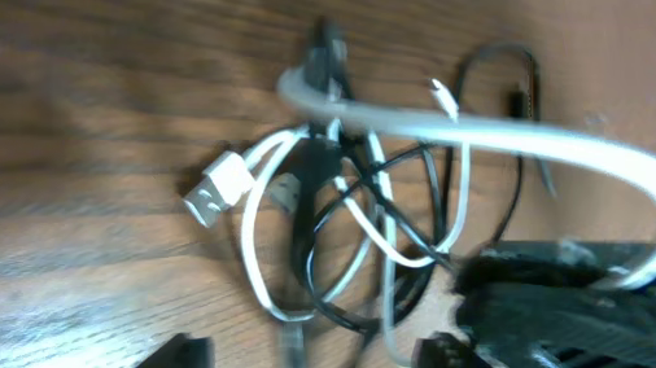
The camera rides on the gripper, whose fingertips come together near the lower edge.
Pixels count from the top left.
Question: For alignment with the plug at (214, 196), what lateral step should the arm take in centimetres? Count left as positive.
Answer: 3.6

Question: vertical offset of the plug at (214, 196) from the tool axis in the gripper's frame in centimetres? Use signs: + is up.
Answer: 1.0

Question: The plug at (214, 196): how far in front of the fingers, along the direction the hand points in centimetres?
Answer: 6.6

